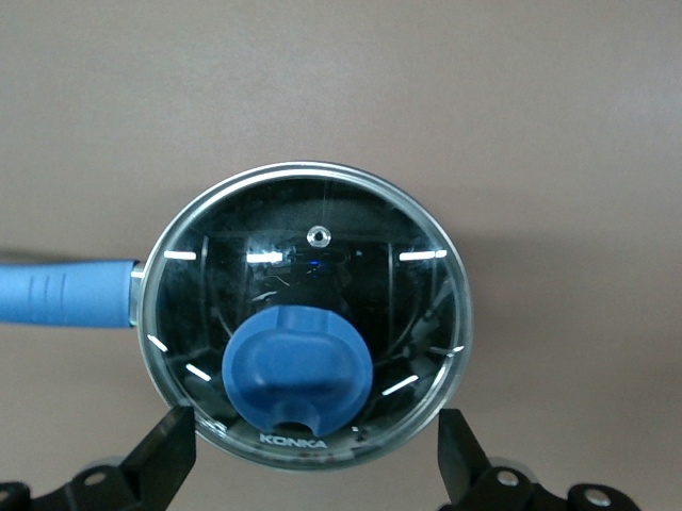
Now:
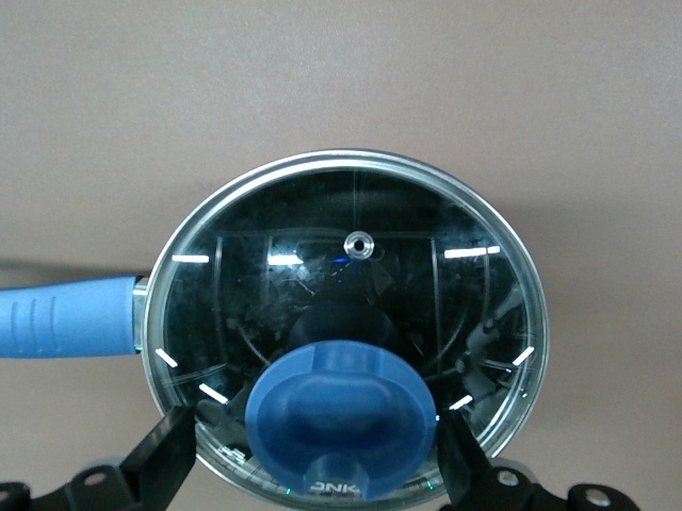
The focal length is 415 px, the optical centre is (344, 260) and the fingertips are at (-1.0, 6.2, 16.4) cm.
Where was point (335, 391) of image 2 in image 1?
[295, 346]
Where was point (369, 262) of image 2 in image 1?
[335, 263]
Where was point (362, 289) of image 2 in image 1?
[328, 284]
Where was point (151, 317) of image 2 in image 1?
[146, 301]
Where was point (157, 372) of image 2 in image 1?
[151, 354]
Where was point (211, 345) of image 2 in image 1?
[197, 330]
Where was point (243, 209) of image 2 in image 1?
[228, 205]
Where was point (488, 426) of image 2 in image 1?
[425, 396]
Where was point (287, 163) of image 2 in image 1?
[264, 170]
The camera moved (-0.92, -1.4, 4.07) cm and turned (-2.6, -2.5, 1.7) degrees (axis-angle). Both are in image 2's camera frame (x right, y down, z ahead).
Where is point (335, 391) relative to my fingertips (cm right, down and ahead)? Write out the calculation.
In image 1: (295, 346)
Lens distortion: small
Without the rotation = (295, 346) rotated by (2.6, 2.5, -1.7) degrees = (316, 327)
Shift in y = 327 − 391 = -64 px
Pixels from centre = 327 − 260 = 67 px
Depth = (focal length × move down − pixels from centre × move ahead) ÷ shift = (415 × (-1.4) − 67 × 4.07) ÷ (-64) = (-581 − 272.69) ÷ (-64) = -853.69 ÷ (-64) = 13.3 cm
Right of the camera = (x − centre x) × depth ÷ focal length = (335 − 344) × 13.3 ÷ 415 = -0.3 cm
Down from the camera = (y − centre y) × depth ÷ focal length = (391 − 260) × 13.3 ÷ 415 = 4.2 cm
Offset = (right, down, depth) − fingertips = (-0.3, 4.2, 13.3) − (-1.0, 6.2, 16.4) = (0.7, -2.0, -3.1) cm
Would closing now pinch that exact spot? no
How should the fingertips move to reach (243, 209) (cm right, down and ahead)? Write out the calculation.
In image 1: (228, 205)
Lens distortion: small
Without the rotation = (228, 205) rotated by (2.6, 2.5, -1.7) degrees = (245, 190)
Shift in y = 190 − 209 = -19 px
Pixels from centre = 190 − 260 = -70 px
Depth = (focal length × move down − pixels from centre × move ahead) ÷ shift = (415 × (-1.4) − (-70) × 4.07) ÷ (-19) = (-581 − (-284.9)) ÷ (-19) = -296.1 ÷ (-19) = 15.6 cm
Right of the camera = (x − centre x) × depth ÷ focal length = (243 − 344) × 15.6 ÷ 415 = -3.8 cm
Down from the camera = (y − centre y) × depth ÷ focal length = (209 − 260) × 15.6 ÷ 415 = -1.9 cm
Offset = (right, down, depth) − fingertips = (-3.8, -1.9, 15.6) − (-1.0, 6.2, 16.4) = (-2.8, -8.1, -0.8) cm
Would closing now pinch that exact spot? no
